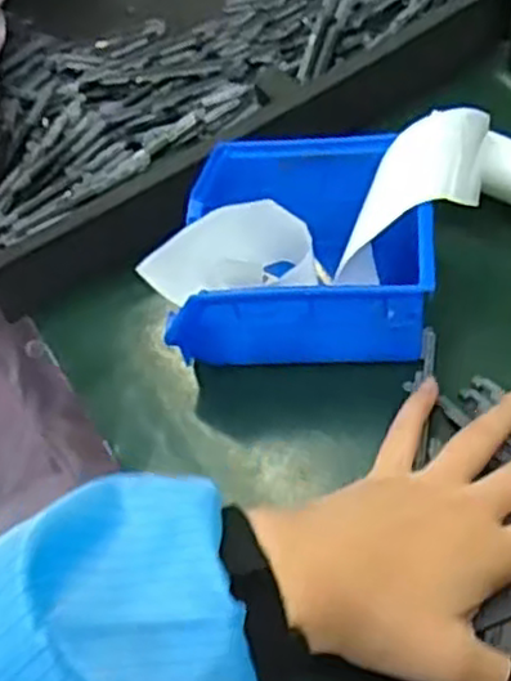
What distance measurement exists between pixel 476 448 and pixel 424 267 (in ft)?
0.296

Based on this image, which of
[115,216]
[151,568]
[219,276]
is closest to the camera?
[151,568]

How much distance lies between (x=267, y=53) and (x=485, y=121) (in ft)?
0.602

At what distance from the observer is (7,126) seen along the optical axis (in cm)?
57.8

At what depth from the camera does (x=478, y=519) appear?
337mm

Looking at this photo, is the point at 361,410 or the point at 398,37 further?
the point at 398,37

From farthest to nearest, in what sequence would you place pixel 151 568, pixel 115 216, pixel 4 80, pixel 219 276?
1. pixel 4 80
2. pixel 115 216
3. pixel 219 276
4. pixel 151 568

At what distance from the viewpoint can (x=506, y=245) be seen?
0.476m

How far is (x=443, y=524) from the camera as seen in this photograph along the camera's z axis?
1.085 ft

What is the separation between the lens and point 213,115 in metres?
0.554

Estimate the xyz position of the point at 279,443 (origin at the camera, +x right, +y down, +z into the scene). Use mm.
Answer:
(14, 59, 474)

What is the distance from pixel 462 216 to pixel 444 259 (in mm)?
26

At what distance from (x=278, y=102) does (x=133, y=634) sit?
376 millimetres

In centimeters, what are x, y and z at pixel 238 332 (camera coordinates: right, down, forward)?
(-0.8, -0.3, 43.2)

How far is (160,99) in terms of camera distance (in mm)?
574

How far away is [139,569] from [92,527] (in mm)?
21

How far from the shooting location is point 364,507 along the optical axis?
333 millimetres

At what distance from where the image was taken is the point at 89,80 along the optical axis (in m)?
0.591

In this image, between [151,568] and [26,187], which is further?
[26,187]

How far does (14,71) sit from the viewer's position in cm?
61.1

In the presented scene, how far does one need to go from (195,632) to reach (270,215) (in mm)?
266

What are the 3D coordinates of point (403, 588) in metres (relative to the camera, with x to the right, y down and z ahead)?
(0.057, 0.096, 0.309)

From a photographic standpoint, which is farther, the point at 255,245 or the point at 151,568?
the point at 255,245
